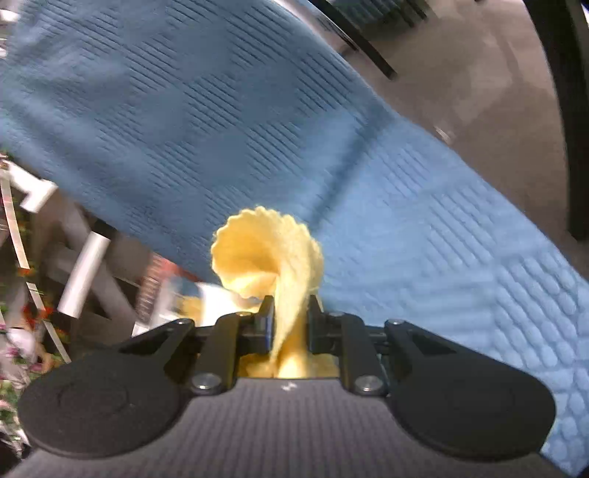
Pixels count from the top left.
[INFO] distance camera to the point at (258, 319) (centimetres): 9.2
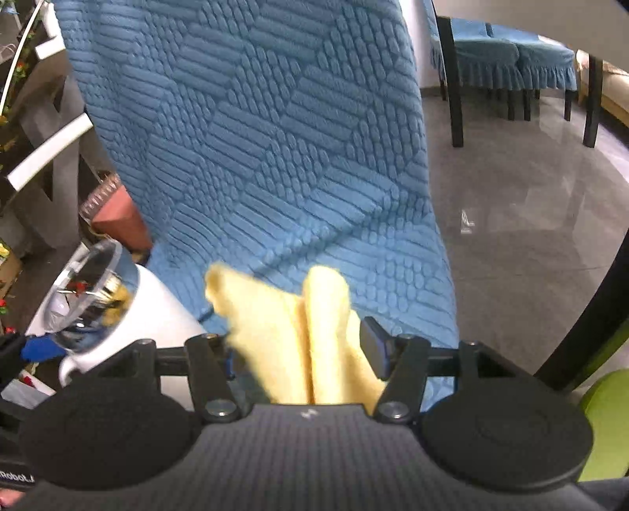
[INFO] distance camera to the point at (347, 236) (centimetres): 26.2
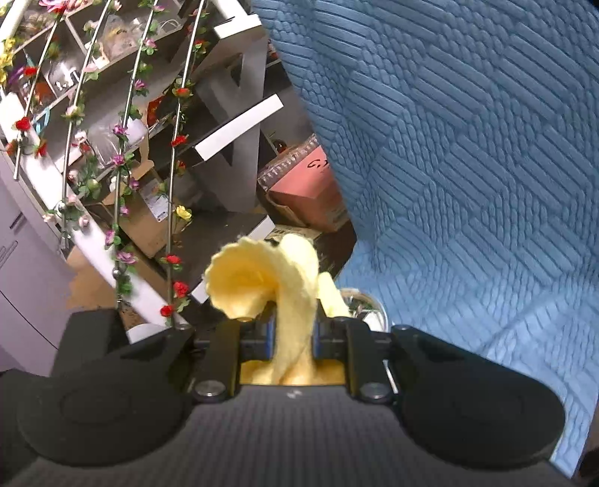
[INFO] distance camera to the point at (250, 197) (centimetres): 90.9
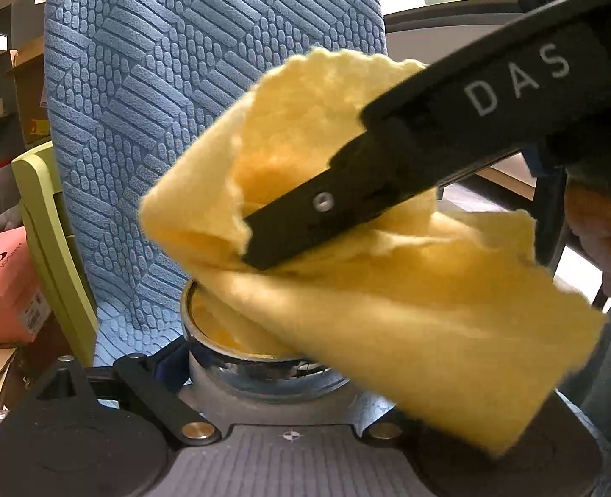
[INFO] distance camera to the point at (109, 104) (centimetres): 21.2
